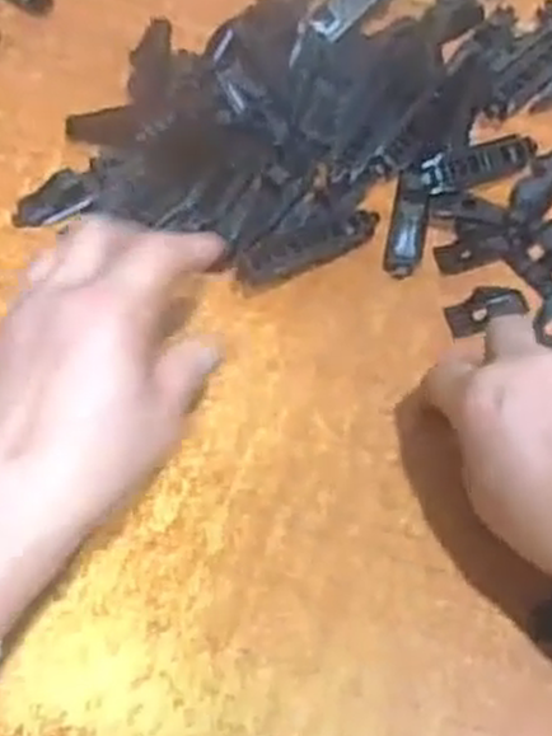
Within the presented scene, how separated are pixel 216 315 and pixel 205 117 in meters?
0.110

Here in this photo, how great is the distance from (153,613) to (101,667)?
0.030 m

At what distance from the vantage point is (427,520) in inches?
17.68

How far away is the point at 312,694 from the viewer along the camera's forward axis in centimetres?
40.7

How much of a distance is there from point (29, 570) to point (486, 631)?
19.7 centimetres

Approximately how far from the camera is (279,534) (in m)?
0.444

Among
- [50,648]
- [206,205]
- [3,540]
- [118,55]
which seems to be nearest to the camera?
[3,540]

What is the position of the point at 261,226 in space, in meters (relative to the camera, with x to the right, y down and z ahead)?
(-0.007, -0.071, 0.502)

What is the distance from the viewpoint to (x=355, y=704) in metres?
0.403

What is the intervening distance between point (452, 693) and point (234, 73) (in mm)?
340

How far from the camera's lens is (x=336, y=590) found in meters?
0.430

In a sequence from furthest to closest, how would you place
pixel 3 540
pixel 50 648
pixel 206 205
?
pixel 206 205, pixel 50 648, pixel 3 540

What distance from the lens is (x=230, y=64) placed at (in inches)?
21.56

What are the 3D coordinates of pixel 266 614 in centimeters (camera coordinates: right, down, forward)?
(-0.4, 10.7, 42.6)

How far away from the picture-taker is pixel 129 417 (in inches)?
14.28

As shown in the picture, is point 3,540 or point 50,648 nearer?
point 3,540

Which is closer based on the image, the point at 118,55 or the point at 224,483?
the point at 224,483

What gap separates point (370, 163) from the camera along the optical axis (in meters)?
0.522

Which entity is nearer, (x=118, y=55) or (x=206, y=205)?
(x=206, y=205)

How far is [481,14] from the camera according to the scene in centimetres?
58.8

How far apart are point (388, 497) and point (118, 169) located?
0.226m

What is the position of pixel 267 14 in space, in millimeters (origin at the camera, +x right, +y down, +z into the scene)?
(-4, -200, 567)

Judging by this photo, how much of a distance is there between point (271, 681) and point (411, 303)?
0.200 m
